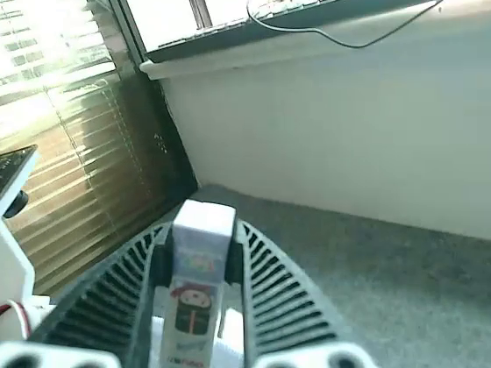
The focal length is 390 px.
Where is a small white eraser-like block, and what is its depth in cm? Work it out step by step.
Pixel: (195, 276)
Opposite edges: (170, 283), (222, 290)
Apparent size = √((222 - 170)² + (290 - 283)²) = 52 px
True size ≈ 1.6 cm
Distance from the camera = focal length · true size / apparent size = 390 · 1.6 / 52 = 12.0 cm
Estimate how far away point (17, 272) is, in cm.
16.3
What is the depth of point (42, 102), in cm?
66.3
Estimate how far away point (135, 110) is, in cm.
75.6
